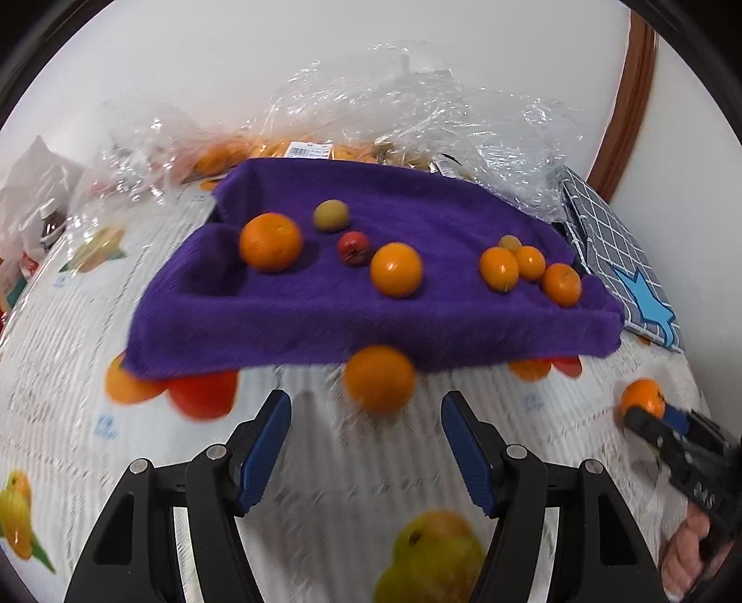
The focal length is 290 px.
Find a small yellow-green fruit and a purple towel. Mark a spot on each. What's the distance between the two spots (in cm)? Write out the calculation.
Small yellow-green fruit: at (330, 214), depth: about 20.8 cm
Purple towel: at (207, 312), depth: about 11.3 cm
Difference in the image plane: about 9.0 cm
Depth difference = 20.8 - 11.3 = 9.5 cm
Total distance = sqrt(difference in the image plane^2 + depth difference^2) = sqrt(9.0^2 + 9.5^2) = 13.1 cm
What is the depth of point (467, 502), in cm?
11.0
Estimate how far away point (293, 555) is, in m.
0.083
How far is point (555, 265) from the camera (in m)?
0.212
